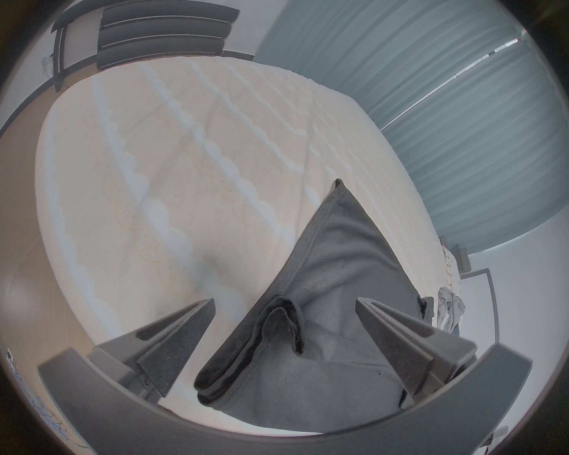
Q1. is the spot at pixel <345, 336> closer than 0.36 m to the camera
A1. Yep.

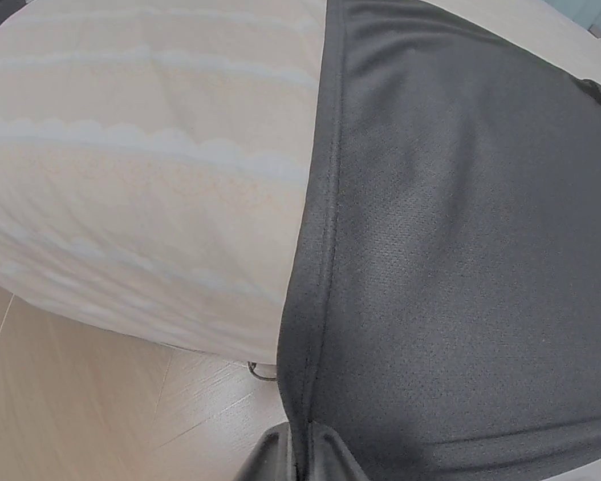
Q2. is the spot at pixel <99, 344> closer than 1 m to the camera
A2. Yep.

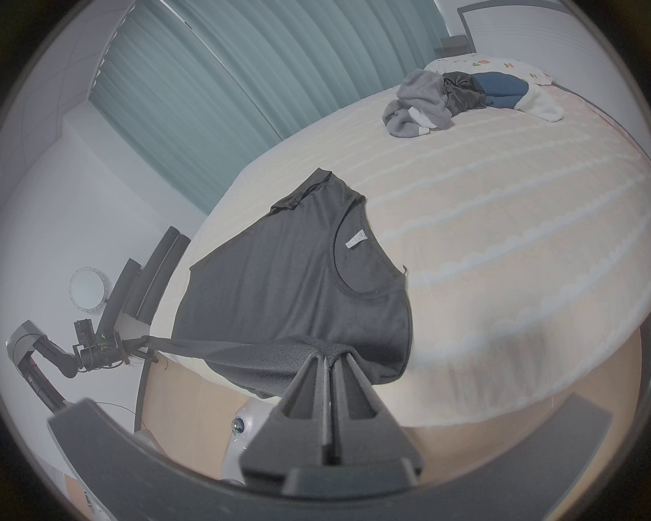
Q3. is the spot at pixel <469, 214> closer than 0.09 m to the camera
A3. Nope.

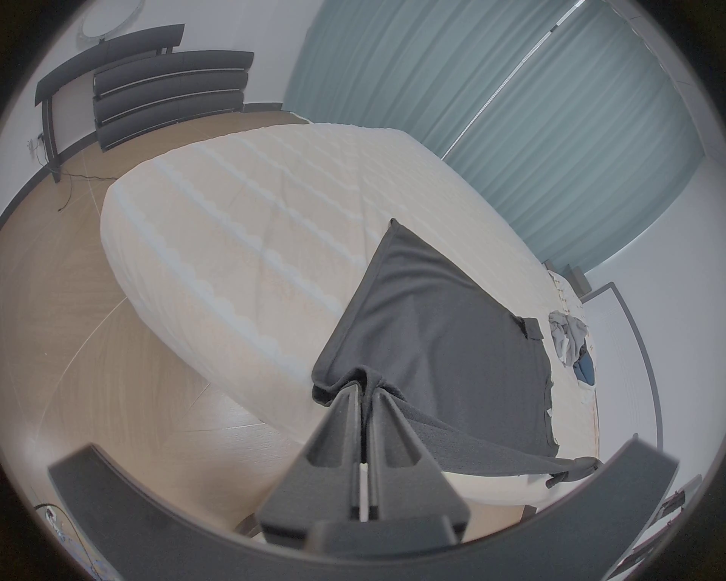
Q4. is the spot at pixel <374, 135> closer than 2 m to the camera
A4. Yep.

